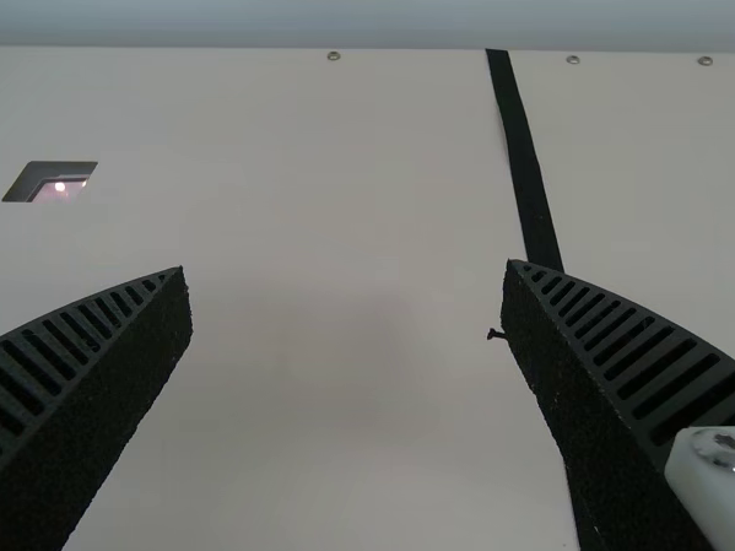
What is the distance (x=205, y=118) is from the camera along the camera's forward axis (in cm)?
45.8

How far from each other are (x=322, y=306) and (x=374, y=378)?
0.209 ft

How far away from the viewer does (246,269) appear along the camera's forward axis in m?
0.345

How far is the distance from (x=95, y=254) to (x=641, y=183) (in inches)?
17.04

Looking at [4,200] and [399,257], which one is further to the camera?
[4,200]

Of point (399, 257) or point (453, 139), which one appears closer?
point (399, 257)

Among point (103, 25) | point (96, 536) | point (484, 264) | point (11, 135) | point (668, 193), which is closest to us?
point (96, 536)

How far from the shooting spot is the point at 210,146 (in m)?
0.432

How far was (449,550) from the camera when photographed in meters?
0.235

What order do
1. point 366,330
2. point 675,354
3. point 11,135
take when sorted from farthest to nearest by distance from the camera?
point 11,135 > point 366,330 > point 675,354

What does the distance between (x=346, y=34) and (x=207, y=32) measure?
0.529ft

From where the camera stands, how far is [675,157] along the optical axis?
412 mm

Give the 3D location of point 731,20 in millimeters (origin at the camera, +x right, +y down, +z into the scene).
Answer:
(398, -279, 518)

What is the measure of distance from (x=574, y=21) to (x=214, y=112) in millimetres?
403

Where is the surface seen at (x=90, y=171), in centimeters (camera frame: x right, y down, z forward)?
(-23.8, -8.9, 41.5)

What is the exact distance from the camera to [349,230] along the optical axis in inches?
14.45

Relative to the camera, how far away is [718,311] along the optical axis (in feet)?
1.036

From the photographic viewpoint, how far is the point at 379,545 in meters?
0.237

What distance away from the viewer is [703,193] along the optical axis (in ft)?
1.259

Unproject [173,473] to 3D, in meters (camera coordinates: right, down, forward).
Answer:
(-0.105, 0.107, 0.261)

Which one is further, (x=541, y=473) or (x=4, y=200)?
(x=4, y=200)

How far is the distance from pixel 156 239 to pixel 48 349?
0.988ft

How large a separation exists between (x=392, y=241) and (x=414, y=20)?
32.1 cm
